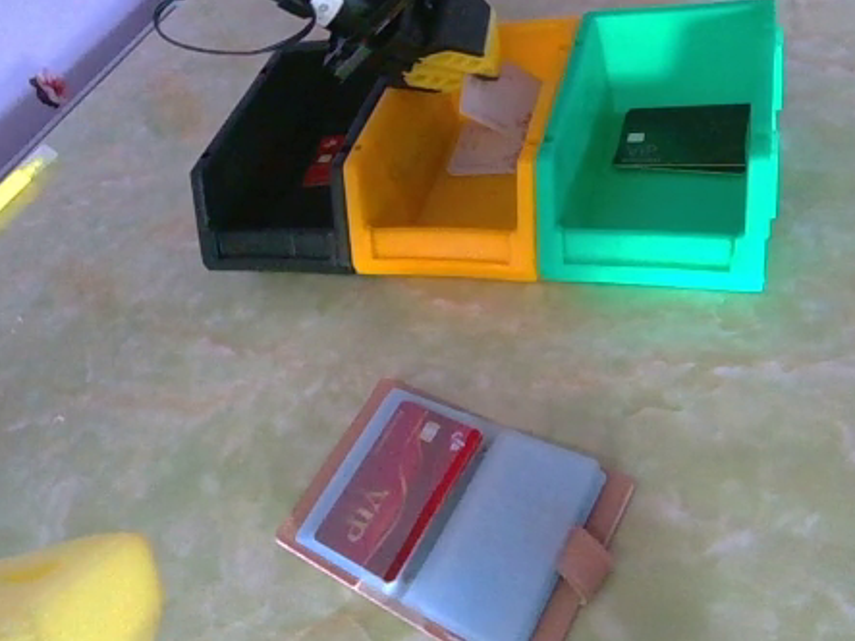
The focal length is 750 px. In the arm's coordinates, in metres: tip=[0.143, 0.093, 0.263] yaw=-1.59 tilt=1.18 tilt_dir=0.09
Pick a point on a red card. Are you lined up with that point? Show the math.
Red card: pixel (400, 479)
Spot straight below the gripper: below the image
Offset right in the image ≈ -0.133 m
Offset up in the image ≈ 0.143 m
Image right, in the arm's axes = (cos(yaw), sin(yaw)) = (cos(-1.59), sin(-1.59)) = (-0.019, -1.000)
Image up, in the arm's axes = (-sin(yaw), cos(yaw)) = (1.000, -0.019)
Move = offset right × image right + offset up × image up = -0.133 × (-0.019, -1.000) + 0.143 × (1.000, -0.019) = (0.146, 0.130) m
Goal = tip + move = (0.143, 0.093) + (0.146, 0.130) = (0.289, 0.223) m
Length of the move = √(0.146² + 0.130²) = 0.195 m
Lined up (within 0.02 m)? 0.195 ≥ 0.02, so no
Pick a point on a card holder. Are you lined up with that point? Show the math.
Card holder: pixel (458, 528)
Spot straight below the gripper: below the image
Offset right in the image ≈ -0.100 m
Offset up in the image ≈ 0.114 m
Image right, in the arm's axes = (cos(yaw), sin(yaw)) = (cos(-1.59), sin(-1.59)) = (-0.019, -1.000)
Image up, in the arm's axes = (-sin(yaw), cos(yaw)) = (1.000, -0.019)
Move = offset right × image right + offset up × image up = -0.100 × (-0.019, -1.000) + 0.114 × (1.000, -0.019) = (0.116, 0.098) m
Goal = tip + move = (0.143, 0.093) + (0.116, 0.098) = (0.259, 0.191) m
Length of the move = √(0.116² + 0.098²) = 0.152 m
Lined up (within 0.02 m)? 0.152 ≥ 0.02, so no
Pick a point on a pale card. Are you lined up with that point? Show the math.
Pale card: pixel (506, 101)
Spot straight below the gripper: below the image
Offset right in the image ≈ -0.058 m
Offset up in the image ≈ 0.375 m
Image right, in the arm's axes = (cos(yaw), sin(yaw)) = (cos(-1.59), sin(-1.59)) = (-0.019, -1.000)
Image up, in the arm's axes = (-sin(yaw), cos(yaw)) = (1.000, -0.019)
Move = offset right × image right + offset up × image up = -0.058 × (-0.019, -1.000) + 0.375 × (1.000, -0.019) = (0.376, 0.051) m
Goal = tip + move = (0.143, 0.093) + (0.376, 0.051) = (0.519, 0.144) m
Length of the move = √(0.376² + 0.051²) = 0.379 m
Lined up (within 0.02 m)? 0.379 ≥ 0.02, so no
